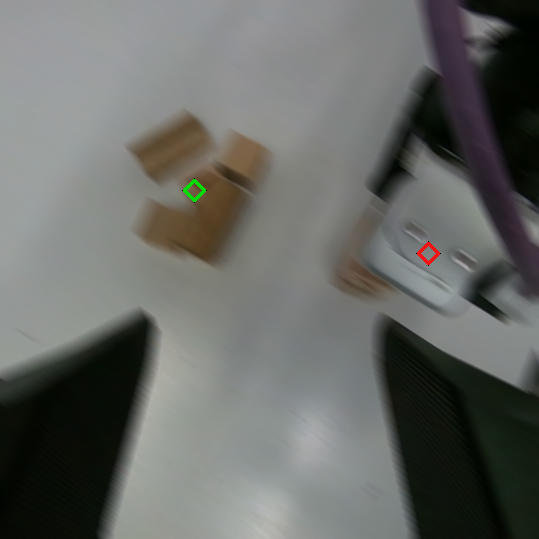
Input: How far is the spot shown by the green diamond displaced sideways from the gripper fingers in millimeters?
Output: 63 to the left
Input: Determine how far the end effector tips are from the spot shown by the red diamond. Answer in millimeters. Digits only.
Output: 62
